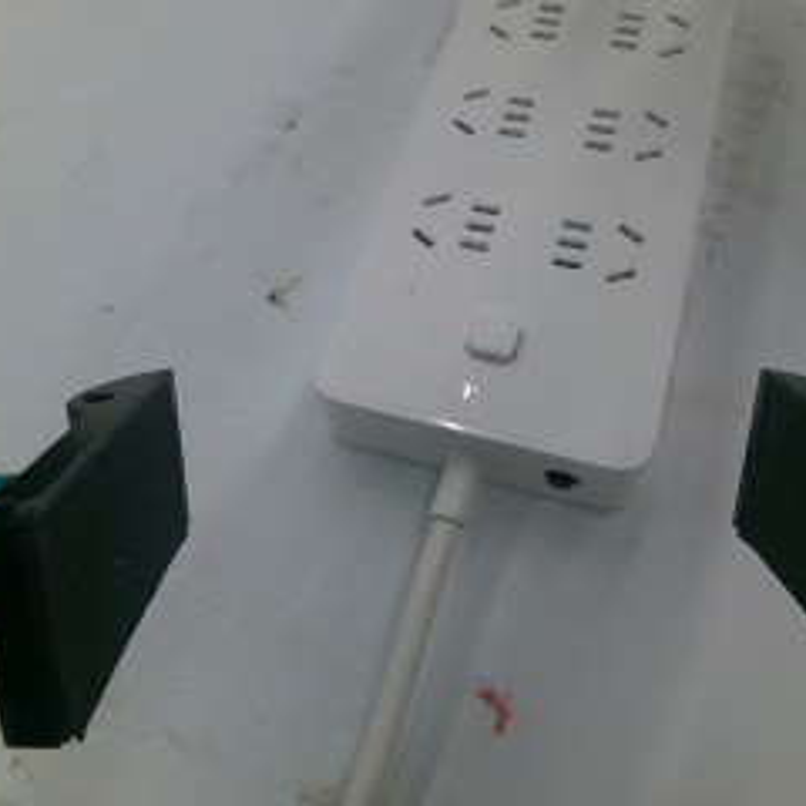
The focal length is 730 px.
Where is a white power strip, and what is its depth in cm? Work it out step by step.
Location: (532, 203)
Edge pixels: (383, 200), (690, 259)
Apparent size = √((690 − 383)² + (259 − 200)²) = 313 px
True size ≈ 8.5 cm
Depth = focal length × true size ÷ apparent size = 730 × 8.5 ÷ 313 = 19.8 cm
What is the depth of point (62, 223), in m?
0.260
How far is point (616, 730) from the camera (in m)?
0.169
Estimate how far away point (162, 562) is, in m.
0.098
